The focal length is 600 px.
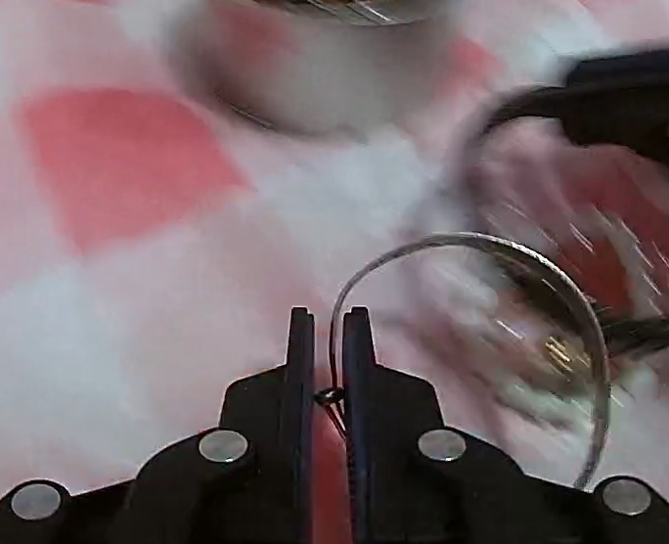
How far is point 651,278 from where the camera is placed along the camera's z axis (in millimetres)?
173

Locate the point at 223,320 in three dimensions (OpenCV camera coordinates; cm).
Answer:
(-2.8, 1.3, 15.1)

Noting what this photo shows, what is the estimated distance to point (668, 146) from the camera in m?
0.13

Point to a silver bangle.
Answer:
(480, 322)

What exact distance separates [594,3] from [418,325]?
0.550 feet

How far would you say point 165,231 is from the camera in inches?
6.20

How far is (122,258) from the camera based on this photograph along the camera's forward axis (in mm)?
151

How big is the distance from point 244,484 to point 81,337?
0.08 metres

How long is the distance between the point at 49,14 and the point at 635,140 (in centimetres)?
19.2

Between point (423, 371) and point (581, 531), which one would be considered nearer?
point (581, 531)

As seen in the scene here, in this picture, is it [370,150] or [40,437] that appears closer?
[40,437]

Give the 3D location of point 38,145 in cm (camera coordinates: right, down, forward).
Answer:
(-8.5, -3.4, 15.5)

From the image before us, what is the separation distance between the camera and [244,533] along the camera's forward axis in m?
0.07

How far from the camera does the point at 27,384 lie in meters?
0.13

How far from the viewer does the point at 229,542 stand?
0.07 meters

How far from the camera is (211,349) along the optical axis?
14.8 centimetres

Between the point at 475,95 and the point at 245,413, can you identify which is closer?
the point at 245,413

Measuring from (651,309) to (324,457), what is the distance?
0.11 metres
